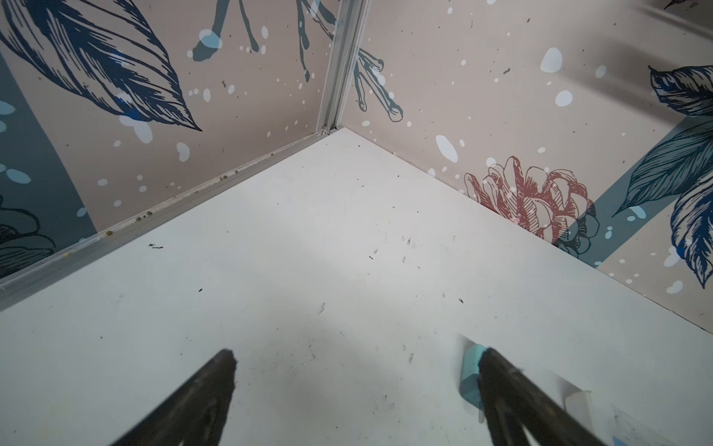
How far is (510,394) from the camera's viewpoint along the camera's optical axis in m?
0.07

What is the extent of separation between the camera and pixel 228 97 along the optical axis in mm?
355

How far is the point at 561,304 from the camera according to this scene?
1.209 ft

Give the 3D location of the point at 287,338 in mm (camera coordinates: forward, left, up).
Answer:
(225, 61, -101)

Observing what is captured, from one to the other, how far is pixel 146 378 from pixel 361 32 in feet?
1.90

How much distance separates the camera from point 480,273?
0.36 m

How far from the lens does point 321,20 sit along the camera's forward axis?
1.446ft

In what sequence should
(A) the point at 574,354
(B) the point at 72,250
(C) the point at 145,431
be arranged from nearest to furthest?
(C) the point at 145,431
(B) the point at 72,250
(A) the point at 574,354

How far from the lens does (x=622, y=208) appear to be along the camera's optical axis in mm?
450

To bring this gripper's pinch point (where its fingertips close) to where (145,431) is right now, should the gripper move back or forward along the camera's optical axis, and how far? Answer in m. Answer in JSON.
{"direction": "back", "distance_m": 0.034}

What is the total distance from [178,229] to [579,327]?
52.3cm

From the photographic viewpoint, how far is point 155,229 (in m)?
0.26

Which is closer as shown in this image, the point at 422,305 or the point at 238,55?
the point at 422,305

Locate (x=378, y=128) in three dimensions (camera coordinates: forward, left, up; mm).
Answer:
(577, -55, 191)

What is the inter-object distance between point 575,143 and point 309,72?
0.50 metres

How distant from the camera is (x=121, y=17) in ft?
0.72

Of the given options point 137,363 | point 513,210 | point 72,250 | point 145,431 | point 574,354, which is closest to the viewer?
point 145,431

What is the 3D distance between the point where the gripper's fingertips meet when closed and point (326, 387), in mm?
141

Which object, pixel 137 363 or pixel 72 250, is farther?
pixel 72 250

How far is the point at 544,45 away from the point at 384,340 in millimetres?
488

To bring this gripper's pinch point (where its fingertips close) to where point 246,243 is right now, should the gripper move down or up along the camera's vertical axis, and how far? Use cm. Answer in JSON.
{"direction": "up", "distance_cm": 2.4}

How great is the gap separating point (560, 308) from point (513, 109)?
0.32m

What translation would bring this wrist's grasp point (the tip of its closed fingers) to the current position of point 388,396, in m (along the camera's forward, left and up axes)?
(0.123, -0.030, -0.093)

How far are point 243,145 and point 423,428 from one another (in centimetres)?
42.9

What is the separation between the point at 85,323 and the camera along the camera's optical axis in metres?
0.19

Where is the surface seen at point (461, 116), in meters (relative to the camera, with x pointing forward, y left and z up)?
(0.497, -0.211, 0.187)
